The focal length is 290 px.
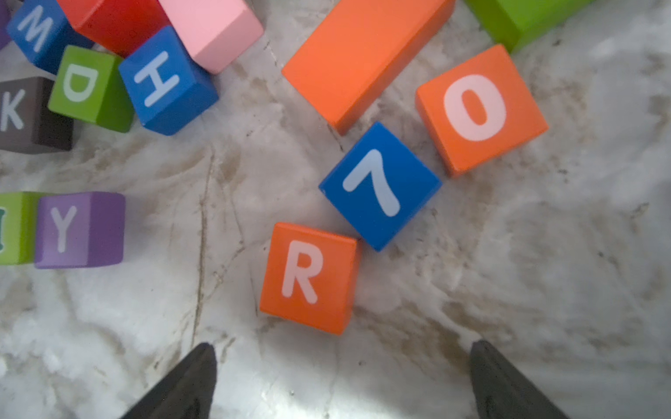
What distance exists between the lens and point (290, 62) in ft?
0.340

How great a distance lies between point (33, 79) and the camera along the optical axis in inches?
5.26

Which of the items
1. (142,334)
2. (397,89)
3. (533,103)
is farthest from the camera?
(142,334)

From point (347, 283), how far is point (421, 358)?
0.037m

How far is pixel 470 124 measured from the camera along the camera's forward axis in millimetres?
88

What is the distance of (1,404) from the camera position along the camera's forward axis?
0.149 meters

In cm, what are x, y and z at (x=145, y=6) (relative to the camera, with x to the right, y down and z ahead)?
(-7.7, -7.7, 11.7)

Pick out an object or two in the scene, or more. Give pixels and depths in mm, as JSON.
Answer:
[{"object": "counter", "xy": [612, 293], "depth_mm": 90}]

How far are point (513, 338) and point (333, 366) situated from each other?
62mm

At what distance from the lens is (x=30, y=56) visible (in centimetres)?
13.5

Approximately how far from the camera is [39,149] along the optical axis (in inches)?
5.61

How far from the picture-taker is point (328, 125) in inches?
4.50

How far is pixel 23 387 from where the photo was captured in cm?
14.7

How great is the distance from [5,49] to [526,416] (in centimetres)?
27.4

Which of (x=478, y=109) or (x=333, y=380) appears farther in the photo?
(x=333, y=380)

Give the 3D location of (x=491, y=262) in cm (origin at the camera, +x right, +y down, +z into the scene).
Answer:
(5.3, 1.6, 9.9)

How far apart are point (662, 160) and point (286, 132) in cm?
12.6

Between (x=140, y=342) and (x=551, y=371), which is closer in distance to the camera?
(x=551, y=371)
